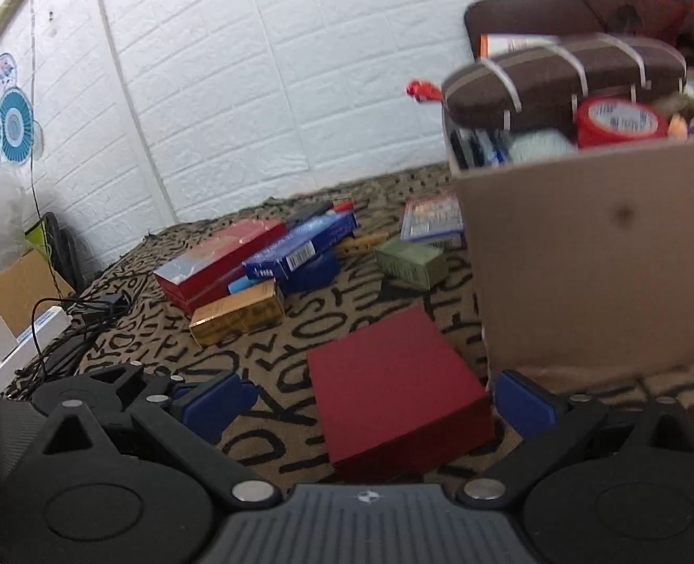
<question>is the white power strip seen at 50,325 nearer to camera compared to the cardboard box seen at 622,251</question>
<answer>No</answer>
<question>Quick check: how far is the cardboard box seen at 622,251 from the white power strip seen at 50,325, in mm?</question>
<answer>Around 624 mm.</answer>
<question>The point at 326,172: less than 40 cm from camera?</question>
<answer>No</answer>
